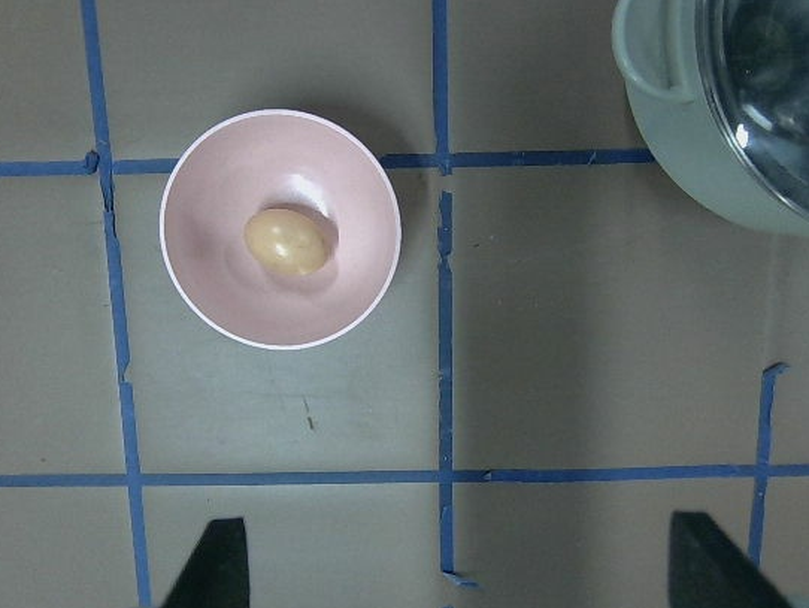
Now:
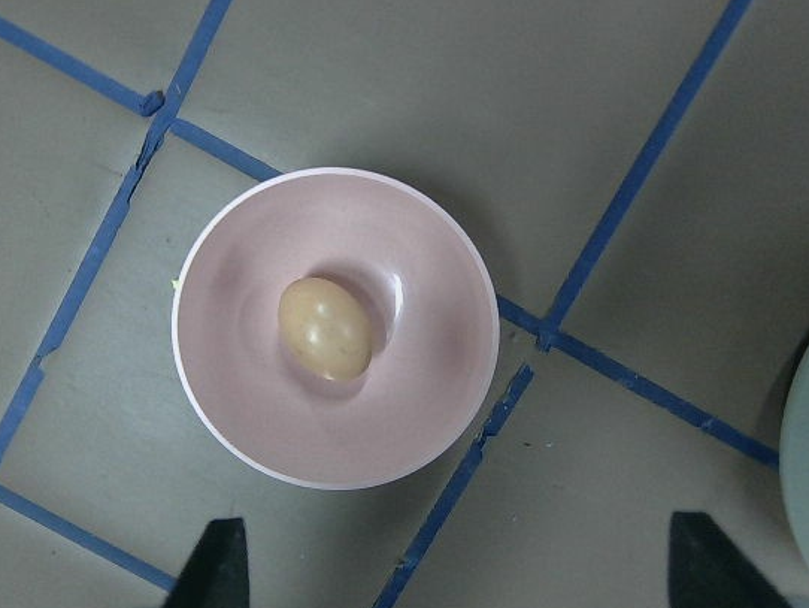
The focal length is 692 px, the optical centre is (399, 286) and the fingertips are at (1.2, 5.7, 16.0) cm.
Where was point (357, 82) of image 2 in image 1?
[213, 66]
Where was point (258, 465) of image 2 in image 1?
[293, 346]
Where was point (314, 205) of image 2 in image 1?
[229, 163]
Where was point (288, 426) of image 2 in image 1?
[299, 319]
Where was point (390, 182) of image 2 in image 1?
[252, 115]
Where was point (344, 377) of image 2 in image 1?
[315, 266]
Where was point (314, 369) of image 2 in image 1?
[292, 272]
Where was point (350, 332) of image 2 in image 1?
[301, 233]
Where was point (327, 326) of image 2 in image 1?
[284, 238]
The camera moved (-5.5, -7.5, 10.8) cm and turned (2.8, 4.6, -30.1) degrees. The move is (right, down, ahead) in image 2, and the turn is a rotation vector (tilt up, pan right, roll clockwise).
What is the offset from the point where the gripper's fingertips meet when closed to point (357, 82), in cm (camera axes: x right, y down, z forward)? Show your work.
Same point in image 1: (213, 66)
Lens distortion: small
Corrected for the turn = (213, 66) rotated by (-2.8, -4.6, 30.1) degrees = (287, 20)
Disparity in x = 287 - 357 = -70 px
Pixels from centre = 287 - 399 = -112 px
Depth = (focal length * move right - pixels from centre * move ahead) / disparity = (692 * (-5.5) - (-112) * 10.8) / (-70) = (-3806 - (-1209.6)) / (-70) = -2596.4 / (-70) = 37.1 cm
Right of the camera = (x - centre x) * depth / focal length = (357 - 399) * 37.1 / 692 = -2.3 cm
Down from the camera = (y - centre y) * depth / focal length = (82 - 286) * 37.1 / 692 = -10.9 cm
From the fingertips = (right, down, depth) - fingertips = (-2.3, -10.9, 37.1) - (1.2, 5.7, 16.0) = (-3.5, -16.6, 21.1) cm
Would the fingertips close on that exact spot? no
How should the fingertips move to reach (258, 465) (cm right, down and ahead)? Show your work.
Same point in image 1: (293, 346)
Lens distortion: small
Corrected for the turn = (293, 346) rotated by (-2.8, -4.6, 30.1) degrees = (212, 303)
Disparity in y = 303 - 465 = -162 px
Pixels from centre = 303 - 286 = 17 px
Depth = (focal length * move down - pixels from centre * move ahead) / disparity = (692 * (-7.5) - 17 * 10.8) / (-162) = (-5190 - 183.6) / (-162) = -5373.6 / (-162) = 33.2 cm
Right of the camera = (x - centre x) * depth / focal length = (258 - 399) * 33.2 / 692 = -6.8 cm
Down from the camera = (y - centre y) * depth / focal length = (465 - 286) * 33.2 / 692 = 8.6 cm
From the fingertips = (right, down, depth) - fingertips = (-6.8, 8.6, 33.2) - (1.2, 5.7, 16.0) = (-8.0, 2.9, 17.2) cm
Would the fingertips close on that exact spot? no
